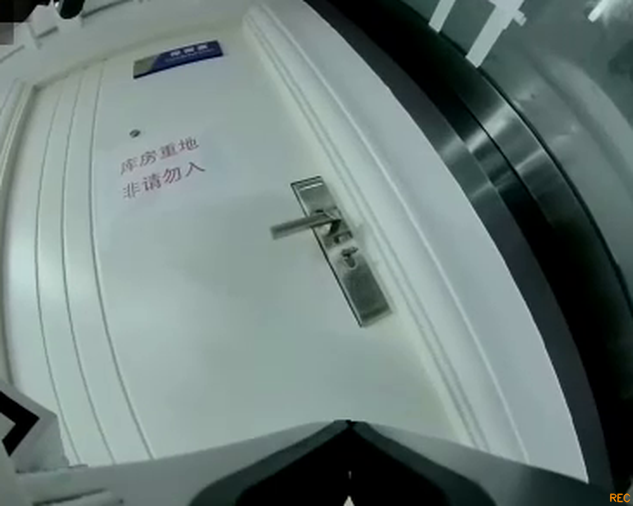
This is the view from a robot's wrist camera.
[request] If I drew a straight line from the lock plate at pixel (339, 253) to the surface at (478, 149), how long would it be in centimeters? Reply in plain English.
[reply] The distance of the lock plate at pixel (339, 253) from the surface at (478, 149) is about 45.6 centimetres.
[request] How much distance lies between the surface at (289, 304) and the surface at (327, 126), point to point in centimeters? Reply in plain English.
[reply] The estimated distance from the surface at (327, 126) to the surface at (289, 304) is 41.7 centimetres.
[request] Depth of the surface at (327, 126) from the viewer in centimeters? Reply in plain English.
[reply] The z-distance from the camera to the surface at (327, 126) is 59.9 centimetres.
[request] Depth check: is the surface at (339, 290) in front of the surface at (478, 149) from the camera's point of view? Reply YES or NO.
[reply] YES
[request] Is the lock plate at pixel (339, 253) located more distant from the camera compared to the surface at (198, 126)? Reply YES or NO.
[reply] NO
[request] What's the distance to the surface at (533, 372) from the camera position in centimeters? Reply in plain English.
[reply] Measured from the camera, the surface at (533, 372) is 40.6 centimetres away.
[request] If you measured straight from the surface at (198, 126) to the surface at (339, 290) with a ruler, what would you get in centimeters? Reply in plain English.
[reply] A straight line from the surface at (198, 126) to the surface at (339, 290) would be 52.1 centimetres long.
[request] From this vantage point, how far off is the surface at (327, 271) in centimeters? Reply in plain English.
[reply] The surface at (327, 271) is at a depth of 50.1 centimetres.
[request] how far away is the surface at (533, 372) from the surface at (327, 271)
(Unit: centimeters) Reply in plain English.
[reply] Going straight from the surface at (327, 271) to the surface at (533, 372) covers 50.4 centimetres.
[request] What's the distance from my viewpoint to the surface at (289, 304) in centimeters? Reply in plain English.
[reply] Looking through the camera, the surface at (289, 304) is about 46.7 centimetres away.
